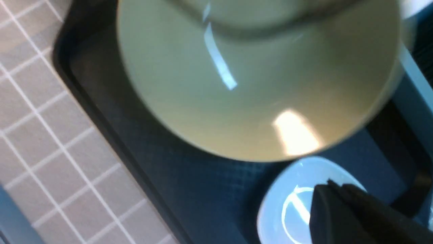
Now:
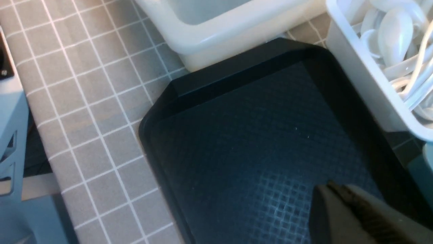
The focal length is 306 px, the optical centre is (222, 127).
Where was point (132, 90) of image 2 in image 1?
[35, 8]
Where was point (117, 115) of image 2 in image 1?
[21, 44]
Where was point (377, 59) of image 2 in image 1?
out of view
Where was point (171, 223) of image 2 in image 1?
[119, 162]
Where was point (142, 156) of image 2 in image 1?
[65, 91]
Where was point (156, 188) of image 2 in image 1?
[92, 126]
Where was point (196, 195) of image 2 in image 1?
[142, 127]
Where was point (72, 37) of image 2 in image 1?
out of view
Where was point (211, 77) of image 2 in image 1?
out of view
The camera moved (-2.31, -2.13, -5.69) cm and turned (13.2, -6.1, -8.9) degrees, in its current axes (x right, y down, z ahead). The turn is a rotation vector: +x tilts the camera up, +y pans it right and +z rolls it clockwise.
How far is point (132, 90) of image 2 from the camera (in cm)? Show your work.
In image 1: (35, 8)
Lens distortion: small
Without the rotation = (35, 8) rotated by (-13.2, 6.1, 8.9) degrees = (100, 66)
Shift in x = 100 - 132 = -32 px
Pixels from centre = 100 - 222 = -122 px
Depth = (focal length * move right - pixels from centre * move ahead) / shift = (306 * (-2.31) - (-122) * (-5.69)) / (-32) = (-706.86 - 694.18) / (-32) = -1401.04 / (-32) = 43.8 cm
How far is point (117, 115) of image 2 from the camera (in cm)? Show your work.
In image 1: (21, 44)
Lens distortion: small
Without the rotation = (21, 44) rotated by (-13.2, 6.1, 8.9) degrees = (80, 94)
Shift in x = 80 - 117 = -37 px
Pixels from centre = 80 - 222 = -142 px
Depth = (focal length * move right - pixels from centre * move ahead) / shift = (306 * (-2.31) - (-142) * (-5.69)) / (-37) = (-706.86 - 807.98) / (-37) = -1514.84 / (-37) = 40.9 cm
